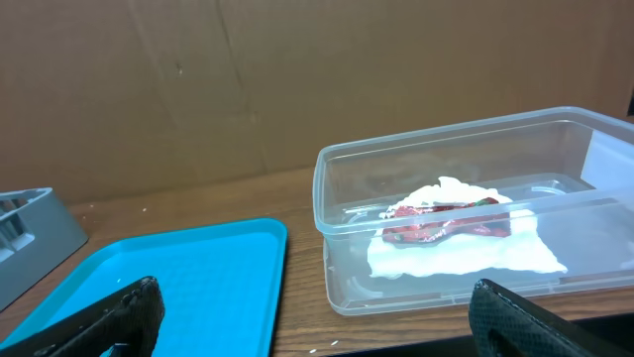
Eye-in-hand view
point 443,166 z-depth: 0.436 meters
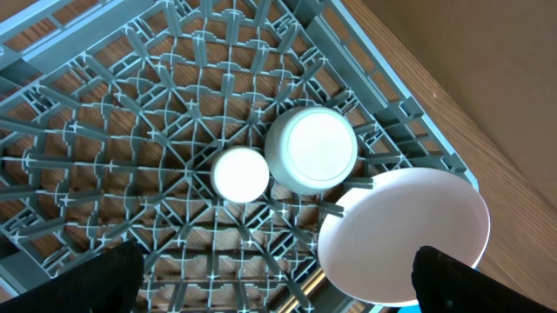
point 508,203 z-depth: 0.512 meters
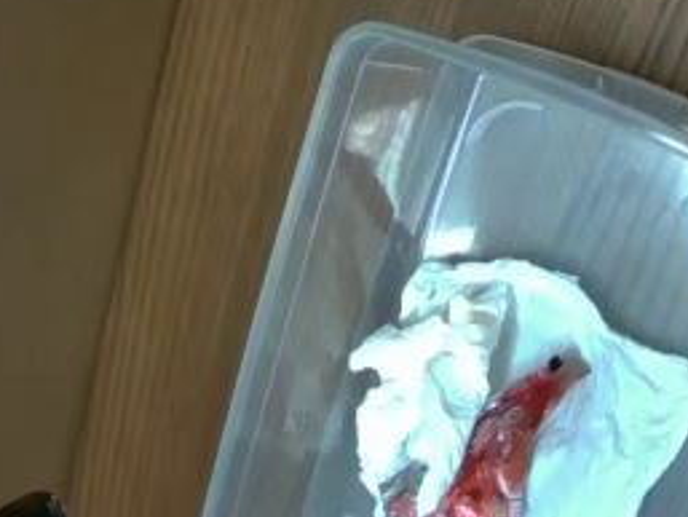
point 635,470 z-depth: 0.369 meters
